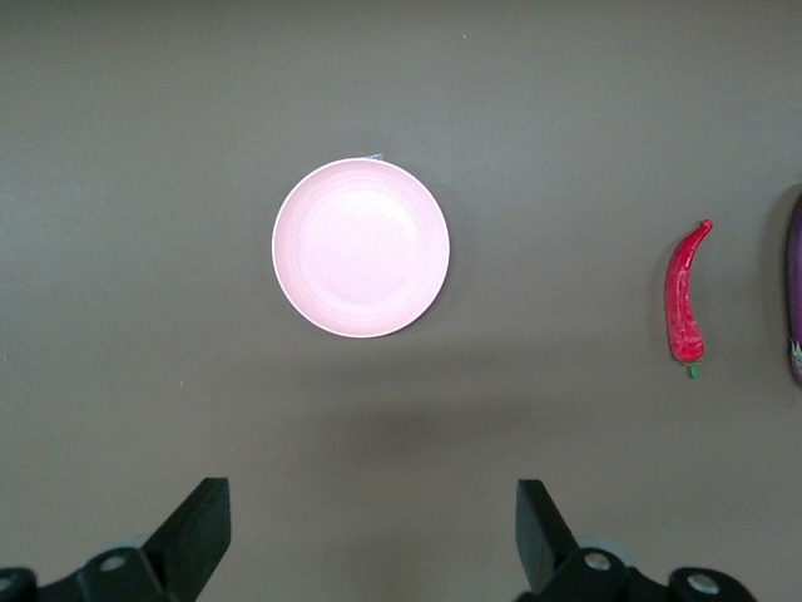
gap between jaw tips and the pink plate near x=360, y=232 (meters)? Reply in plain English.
From the end effector fingertips to the pink plate it is 0.420 m.
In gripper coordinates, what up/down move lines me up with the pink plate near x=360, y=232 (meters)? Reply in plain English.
For the arm to point straight at the pink plate near x=360, y=232, its up/down shift in the gripper frame is 0.112 m up.
